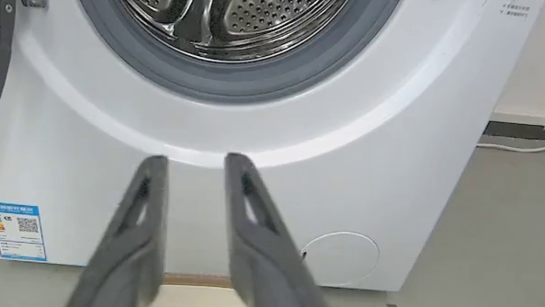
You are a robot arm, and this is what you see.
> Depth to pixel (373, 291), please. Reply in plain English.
Pixel (373, 291) appears at a camera distance of 733mm.
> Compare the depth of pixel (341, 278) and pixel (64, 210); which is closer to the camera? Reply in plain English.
Of pixel (341, 278) and pixel (64, 210), the camera is closer to pixel (64, 210).
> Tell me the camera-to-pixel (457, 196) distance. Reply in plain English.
From where the picture was taken, pixel (457, 196) is about 985mm away.
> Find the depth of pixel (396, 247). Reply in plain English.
Pixel (396, 247) has a depth from the camera of 642mm.
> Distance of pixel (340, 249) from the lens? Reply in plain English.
The depth of pixel (340, 249) is 635mm.
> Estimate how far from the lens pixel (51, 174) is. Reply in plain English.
Pixel (51, 174) lies at roughly 520mm from the camera.
